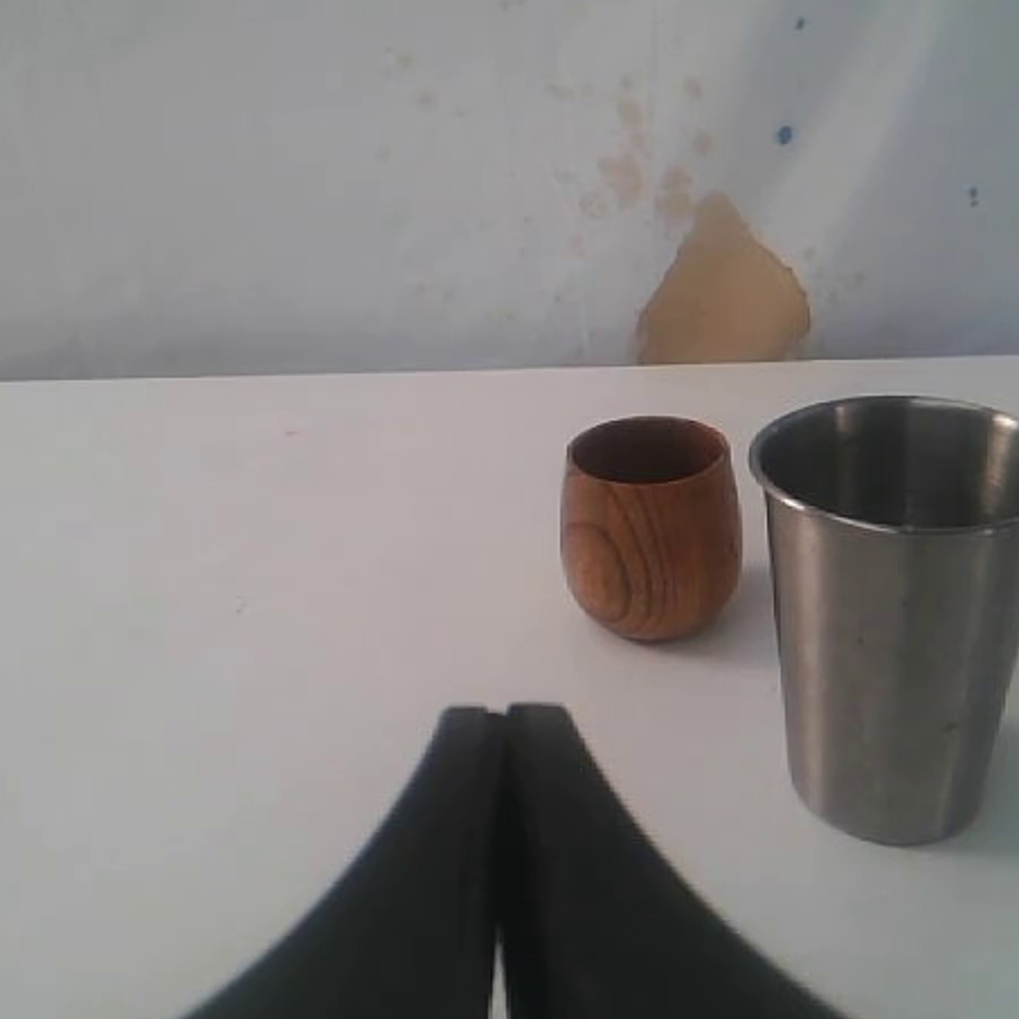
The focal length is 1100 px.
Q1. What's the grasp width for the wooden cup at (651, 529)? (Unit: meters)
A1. 0.071 metres

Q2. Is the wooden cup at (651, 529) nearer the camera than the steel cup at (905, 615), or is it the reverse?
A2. the steel cup

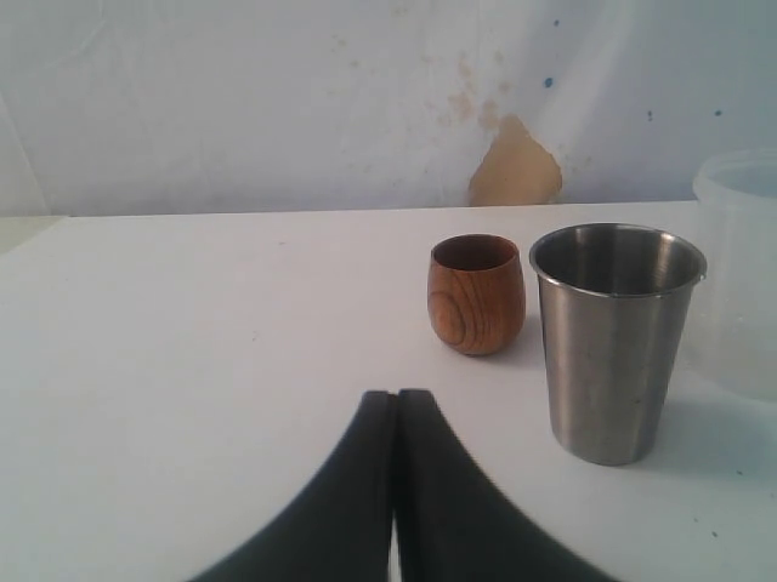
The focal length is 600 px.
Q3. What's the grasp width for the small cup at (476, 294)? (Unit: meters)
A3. 0.071 metres

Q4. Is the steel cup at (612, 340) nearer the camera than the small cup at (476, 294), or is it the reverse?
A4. the steel cup

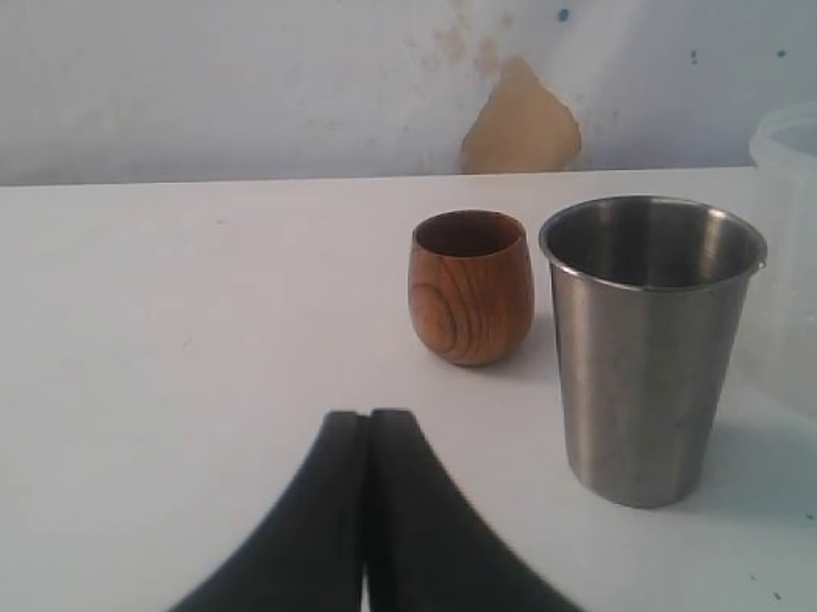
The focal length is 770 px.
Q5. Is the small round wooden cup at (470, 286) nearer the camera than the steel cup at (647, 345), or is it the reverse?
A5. the steel cup

